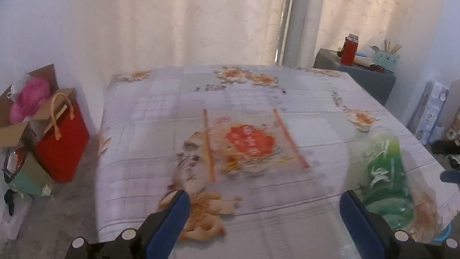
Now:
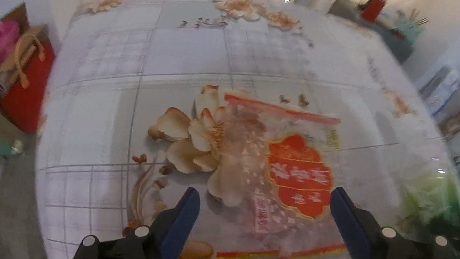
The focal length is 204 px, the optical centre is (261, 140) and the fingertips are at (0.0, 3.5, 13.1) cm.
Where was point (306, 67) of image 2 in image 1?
[279, 106]
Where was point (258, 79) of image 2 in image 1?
[247, 116]
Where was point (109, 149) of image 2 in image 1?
[160, 152]
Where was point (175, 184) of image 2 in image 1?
[200, 164]
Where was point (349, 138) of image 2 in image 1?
[310, 141]
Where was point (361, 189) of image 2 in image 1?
[319, 167]
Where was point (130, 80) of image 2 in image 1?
[169, 120]
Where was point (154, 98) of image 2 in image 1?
[186, 128]
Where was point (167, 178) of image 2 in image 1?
[196, 162]
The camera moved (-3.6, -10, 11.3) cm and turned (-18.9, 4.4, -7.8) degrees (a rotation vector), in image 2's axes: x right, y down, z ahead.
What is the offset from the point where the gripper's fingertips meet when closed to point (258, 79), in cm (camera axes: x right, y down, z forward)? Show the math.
Same point in image 1: (247, 116)
Lens distortion: small
Without the rotation = (247, 116) rotated by (18.9, -4.4, 7.8) degrees = (238, 39)
Disparity in y = 39 − 79 = -40 px
Pixels from centre = 39 − 140 = -101 px
Depth = (focal length × move down − pixels from centre × move ahead) ÷ disparity = (204 × (-10) − (-101) × 11.3) ÷ (-40) = (-2040 − (-1141.3)) ÷ (-40) = -898.7 ÷ (-40) = 22.5 cm
Right of the camera ≈ -0.4 cm
Down from the camera ≈ -6.9 cm
Offset = (right, down, depth) − fingertips = (-0.4, -6.9, 22.5) − (0.0, 3.5, 13.1) = (-0.4, -10.4, 9.4) cm
Between the fingers? no
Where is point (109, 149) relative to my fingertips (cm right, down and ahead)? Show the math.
Same point in image 1: (160, 152)
Lens distortion: significant, but it mostly cancels in the depth
Without the rotation = (160, 152) rotated by (18.9, -4.4, 7.8) degrees = (138, 66)
Disparity in y = 66 − 149 = -83 px
Pixels from centre = 66 − 140 = -74 px
Depth = (focal length × move down − pixels from centre × move ahead) ÷ disparity = (204 × (-10) − (-74) × 11.3) ÷ (-83) = (-2040 − (-836.2)) ÷ (-83) = -1203.8 ÷ (-83) = 14.5 cm
Right of the camera ≈ -13.7 cm
Down from the camera ≈ 0.8 cm
Offset = (right, down, depth) − fingertips = (-13.7, 0.8, 14.5) − (0.0, 3.5, 13.1) = (-13.7, -2.7, 1.4) cm
Between the fingers? no
